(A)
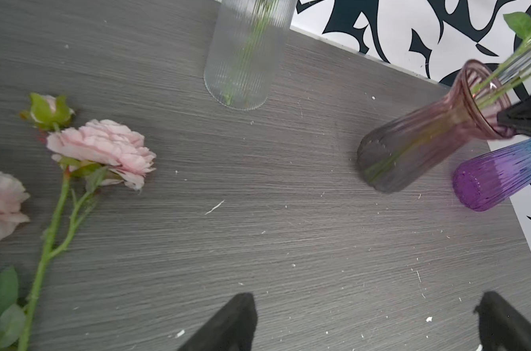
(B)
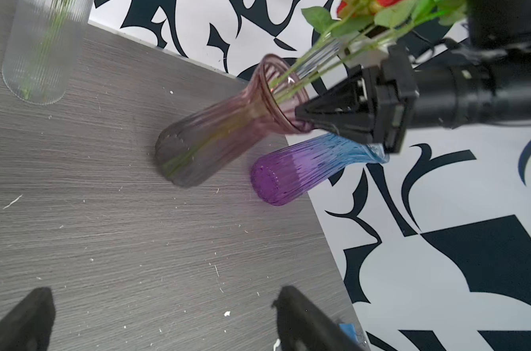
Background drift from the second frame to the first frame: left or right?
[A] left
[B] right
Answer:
[B]
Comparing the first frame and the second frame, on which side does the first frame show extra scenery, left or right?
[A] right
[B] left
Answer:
[B]
